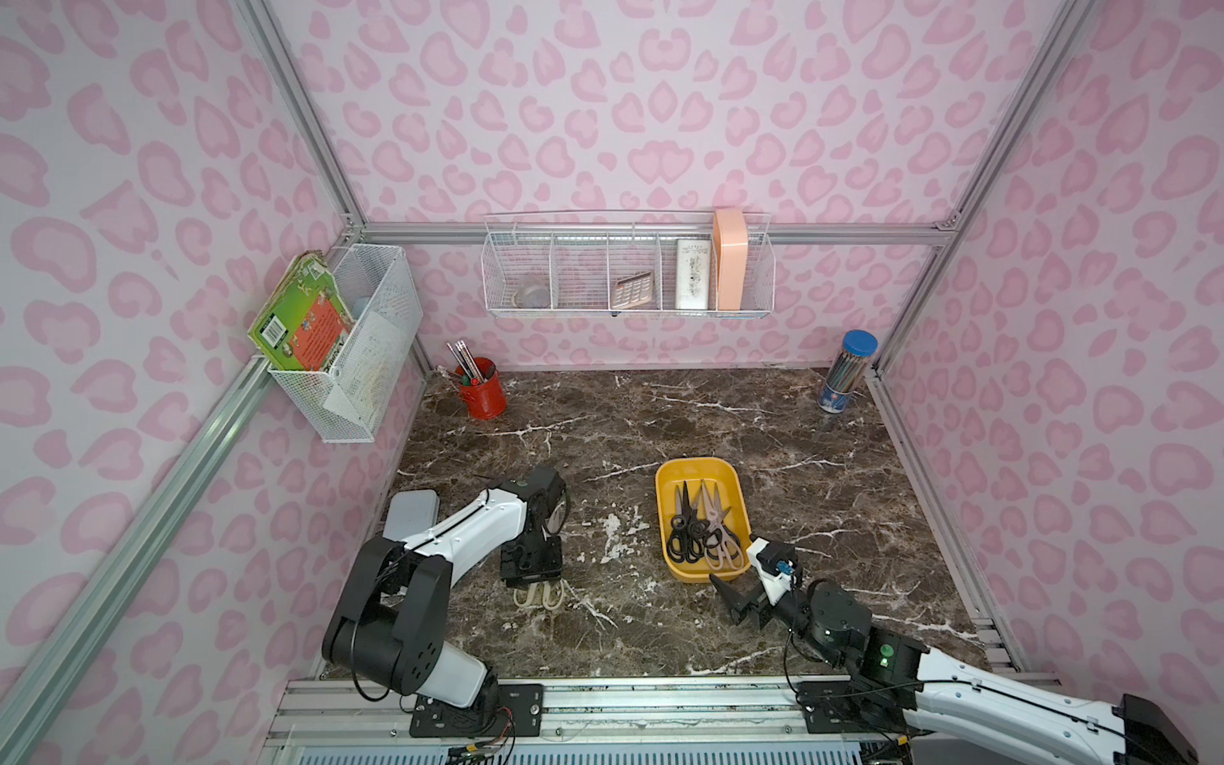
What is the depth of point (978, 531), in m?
0.951
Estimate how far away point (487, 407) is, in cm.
117.7
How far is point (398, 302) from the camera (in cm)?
95.2
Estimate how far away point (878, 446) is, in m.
1.075
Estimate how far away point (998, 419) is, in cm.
90.2
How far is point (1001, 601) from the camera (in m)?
0.892
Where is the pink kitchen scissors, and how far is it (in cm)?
(721, 540), 90.7 cm
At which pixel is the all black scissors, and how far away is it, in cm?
(688, 530), 91.6 cm
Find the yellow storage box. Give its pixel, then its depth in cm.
(704, 521), 93.6 cm
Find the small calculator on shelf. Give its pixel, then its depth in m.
(632, 291), 0.962 m
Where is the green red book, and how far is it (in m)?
(301, 317), 0.729 m
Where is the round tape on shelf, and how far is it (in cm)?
(528, 296), 94.5 cm
